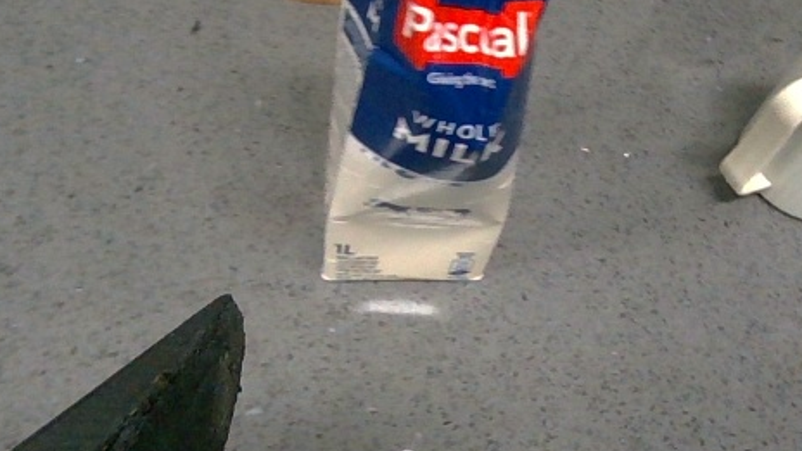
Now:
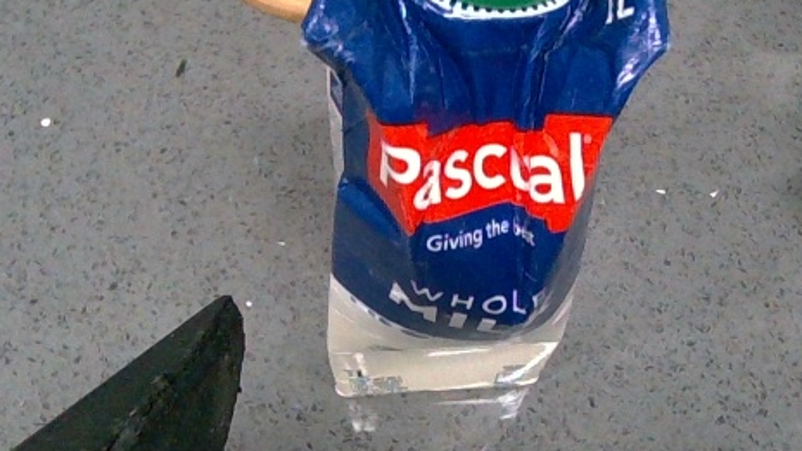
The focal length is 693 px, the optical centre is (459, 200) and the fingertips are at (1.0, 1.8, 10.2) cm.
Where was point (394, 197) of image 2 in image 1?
[411, 45]
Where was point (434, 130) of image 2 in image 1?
[441, 2]
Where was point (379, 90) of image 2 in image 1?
out of view
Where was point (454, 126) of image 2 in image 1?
[451, 5]
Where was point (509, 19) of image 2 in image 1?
out of view
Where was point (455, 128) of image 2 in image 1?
[452, 6]
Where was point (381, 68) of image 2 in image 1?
out of view
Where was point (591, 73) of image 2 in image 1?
out of view
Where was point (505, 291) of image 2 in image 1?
[473, 122]
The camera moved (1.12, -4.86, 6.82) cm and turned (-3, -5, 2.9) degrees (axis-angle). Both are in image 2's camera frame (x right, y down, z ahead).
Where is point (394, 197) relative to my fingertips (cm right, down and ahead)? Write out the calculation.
In image 1: (411, 45)
Lens distortion: small
Corrected for the turn = (411, 45) rotated by (3, 5, -2.9) degrees = (463, 8)
Disparity in y = 8 − 197 = -189 px
Pixels from centre = 8 − 200 = -192 px
Depth = (focal length × move down − pixels from centre × move ahead) ÷ disparity = (693 × (-4.86) − (-192) × 6.82) ÷ (-189) = (-3367.98 − (-1309.44)) ÷ (-189) = -2058.54 ÷ (-189) = 10.9 cm
Right of the camera = (x − centre x) × depth ÷ focal length = (394 − 459) × 10.9 ÷ 693 = -1.0 cm
Down from the camera = (y − centre y) × depth ÷ focal length = (197 − 200) × 10.9 ÷ 693 = 0.0 cm
From the fingertips = (right, down, depth) − fingertips = (-1.0, 0.0, 10.9) − (1.0, 1.8, 10.2) = (-2.0, -1.8, 0.7) cm
If I closed now, would that point be between the fingertips? no
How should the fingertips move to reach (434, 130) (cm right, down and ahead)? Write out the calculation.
In image 1: (441, 2)
Lens distortion: small
Corrected for the turn = (441, 2) rotated by (3, 5, -2.9) degrees = (491, -38)
Disparity in y = -38 − 130 = -168 px
Pixels from centre = -38 − 200 = -238 px
Depth = (focal length × move down − pixels from centre × move ahead) ÷ disparity = (693 × (-4.86) − (-238) × 6.82) ÷ (-168) = (-3367.98 − (-1623.16)) ÷ (-168) = -1744.82 ÷ (-168) = 10.4 cm
Right of the camera = (x − centre x) × depth ÷ focal length = (434 − 459) × 10.4 ÷ 693 = -0.4 cm
Down from the camera = (y − centre y) × depth ÷ focal length = (130 − 200) × 10.4 ÷ 693 = -1.1 cm
From the fingertips = (right, down, depth) − fingertips = (-0.4, -1.1, 10.4) − (1.0, 1.8, 10.2) = (-1.4, -2.9, 0.2) cm
If I closed now, would that point be between the fingertips? no
